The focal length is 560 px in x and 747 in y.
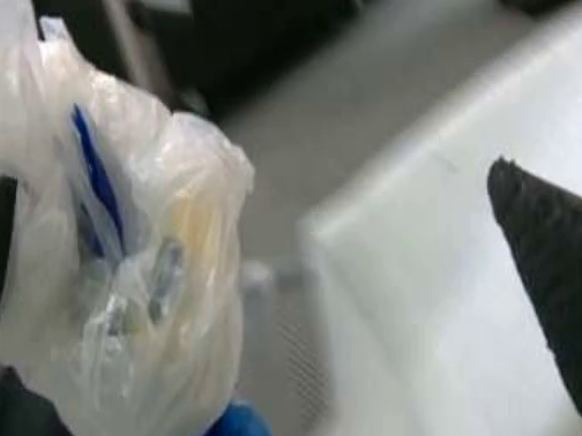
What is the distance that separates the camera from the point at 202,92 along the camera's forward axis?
1.587 metres

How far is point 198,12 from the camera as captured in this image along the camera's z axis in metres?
1.523

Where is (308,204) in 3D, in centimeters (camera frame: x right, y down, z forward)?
(3.3, -2.2, 118.7)

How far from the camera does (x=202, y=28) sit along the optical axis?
1.542 metres

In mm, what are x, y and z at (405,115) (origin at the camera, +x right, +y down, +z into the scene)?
(256, -176, 1316)

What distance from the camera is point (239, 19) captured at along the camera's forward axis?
1.605m

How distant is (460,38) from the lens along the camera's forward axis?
152.3 cm

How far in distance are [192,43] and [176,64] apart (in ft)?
0.217

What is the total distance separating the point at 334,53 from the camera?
73.87 inches

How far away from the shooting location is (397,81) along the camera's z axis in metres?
1.486

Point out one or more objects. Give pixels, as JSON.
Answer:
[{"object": "slipper", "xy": [471, 325]}]

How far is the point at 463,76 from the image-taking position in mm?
1349

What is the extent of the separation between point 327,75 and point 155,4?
1.824ft
